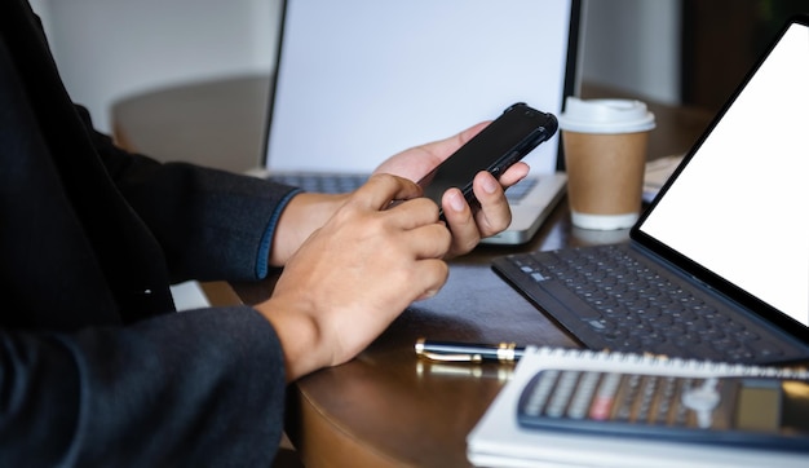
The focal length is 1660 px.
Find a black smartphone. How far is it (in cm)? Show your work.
Pixel: (491, 151)
Edge pixels: (424, 195), (551, 114)
Size in the image = √((551 - 424)² + (195 - 114)²) = 151 px
Actual size ≈ 12.2 cm
Distance from the camera = focal length · actual size / size in the image = 1660 · 12.2 / 151 = 134.1 cm
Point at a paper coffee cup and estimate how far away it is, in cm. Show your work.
Pixel: (605, 160)
Edge pixels: (604, 229), (606, 100)
Size in the image = √((606 - 604)² + (229 - 100)²) = 129 px
Actual size ≈ 11.8 cm
Distance from the camera = focal length · actual size / size in the image = 1660 · 11.8 / 129 = 151.8 cm
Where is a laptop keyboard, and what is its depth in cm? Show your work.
Pixel: (637, 307)
Edge pixels: (495, 260), (798, 356)
Size in the image = √((798 - 495)² + (356 - 260)²) = 318 px
Actual size ≈ 24.2 cm
Distance from the camera = focal length · actual size / size in the image = 1660 · 24.2 / 318 = 126.3 cm
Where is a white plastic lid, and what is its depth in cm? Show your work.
Pixel: (605, 117)
Edge pixels: (560, 115), (653, 118)
Size in the image = √((653 - 560)² + (118 - 115)²) = 93 px
Actual size ≈ 8.5 cm
Distance from the camera = focal length · actual size / size in the image = 1660 · 8.5 / 93 = 151.7 cm
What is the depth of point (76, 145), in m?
1.368
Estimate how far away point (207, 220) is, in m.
1.514
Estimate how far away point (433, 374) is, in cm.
120.2
